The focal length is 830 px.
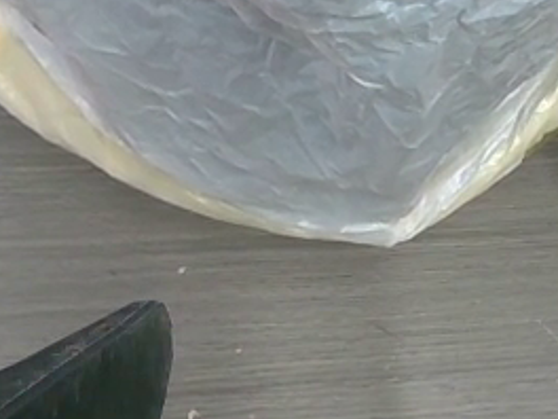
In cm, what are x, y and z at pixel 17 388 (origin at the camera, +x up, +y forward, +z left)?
(-2.2, 10.7, 3.1)

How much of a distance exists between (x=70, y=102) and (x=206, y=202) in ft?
0.200

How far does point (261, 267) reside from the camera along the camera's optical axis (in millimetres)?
389

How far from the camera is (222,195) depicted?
0.285m

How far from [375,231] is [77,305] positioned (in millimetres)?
160

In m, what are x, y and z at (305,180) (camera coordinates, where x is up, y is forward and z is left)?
(0.008, 0.252, -0.008)

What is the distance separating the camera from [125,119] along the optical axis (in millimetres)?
277

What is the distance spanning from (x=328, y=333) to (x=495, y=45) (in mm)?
206

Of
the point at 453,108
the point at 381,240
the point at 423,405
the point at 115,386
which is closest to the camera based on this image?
the point at 115,386

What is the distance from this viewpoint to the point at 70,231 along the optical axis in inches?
15.54

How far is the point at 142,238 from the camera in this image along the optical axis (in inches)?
15.49

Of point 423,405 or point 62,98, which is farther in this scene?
point 423,405

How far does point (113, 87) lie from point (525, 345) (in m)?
0.224

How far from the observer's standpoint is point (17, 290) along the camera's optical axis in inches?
15.26

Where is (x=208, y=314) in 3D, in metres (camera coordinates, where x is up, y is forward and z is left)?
(-0.048, 0.383, 0.031)

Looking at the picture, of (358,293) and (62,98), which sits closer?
(62,98)

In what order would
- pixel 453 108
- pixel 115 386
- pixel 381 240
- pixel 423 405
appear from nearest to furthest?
pixel 115 386
pixel 453 108
pixel 381 240
pixel 423 405

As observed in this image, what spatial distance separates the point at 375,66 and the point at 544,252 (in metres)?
0.237

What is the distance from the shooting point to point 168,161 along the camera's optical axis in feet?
0.929

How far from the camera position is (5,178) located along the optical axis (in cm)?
40.2

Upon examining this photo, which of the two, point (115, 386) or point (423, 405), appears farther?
point (423, 405)

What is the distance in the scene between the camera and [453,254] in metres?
0.389

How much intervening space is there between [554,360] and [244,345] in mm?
145
